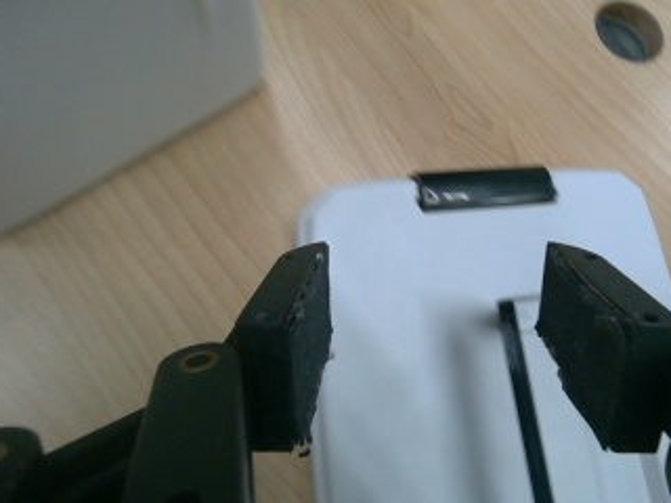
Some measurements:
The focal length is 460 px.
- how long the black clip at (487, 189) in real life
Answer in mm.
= 68
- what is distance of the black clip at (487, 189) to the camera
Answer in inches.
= 8.6
